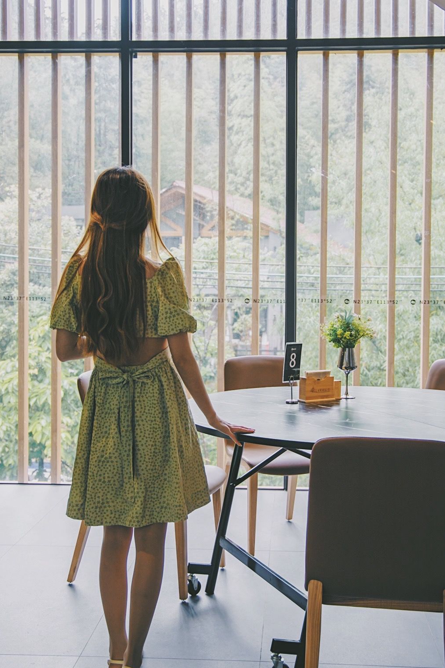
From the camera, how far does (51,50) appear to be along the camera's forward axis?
4467mm

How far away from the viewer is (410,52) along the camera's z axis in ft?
14.2

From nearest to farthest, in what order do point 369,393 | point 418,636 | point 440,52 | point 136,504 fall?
point 136,504 < point 418,636 < point 369,393 < point 440,52

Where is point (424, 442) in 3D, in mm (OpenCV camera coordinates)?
(535, 288, 1806)

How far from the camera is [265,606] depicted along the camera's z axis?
9.64 ft

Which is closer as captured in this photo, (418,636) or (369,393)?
(418,636)

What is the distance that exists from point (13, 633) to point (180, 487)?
108cm

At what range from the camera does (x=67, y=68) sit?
4.52 meters

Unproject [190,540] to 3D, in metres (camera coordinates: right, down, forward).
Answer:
(-0.17, 1.08, 3.64)

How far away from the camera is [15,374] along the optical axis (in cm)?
469

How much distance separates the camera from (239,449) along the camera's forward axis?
2900mm

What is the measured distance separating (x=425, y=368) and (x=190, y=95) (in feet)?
7.77

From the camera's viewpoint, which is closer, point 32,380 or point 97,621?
point 97,621

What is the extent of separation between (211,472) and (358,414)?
2.45 ft

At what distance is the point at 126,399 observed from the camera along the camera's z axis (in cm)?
222

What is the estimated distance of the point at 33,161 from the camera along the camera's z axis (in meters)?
4.60

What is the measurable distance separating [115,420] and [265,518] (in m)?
2.04

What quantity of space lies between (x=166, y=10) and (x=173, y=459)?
335 cm

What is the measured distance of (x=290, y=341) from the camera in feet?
14.6

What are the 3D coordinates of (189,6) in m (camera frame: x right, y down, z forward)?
(-0.22, -2.14, 4.40)

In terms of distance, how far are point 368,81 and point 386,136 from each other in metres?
0.37

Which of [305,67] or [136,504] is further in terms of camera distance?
[305,67]

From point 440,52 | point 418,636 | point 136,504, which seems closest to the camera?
point 136,504
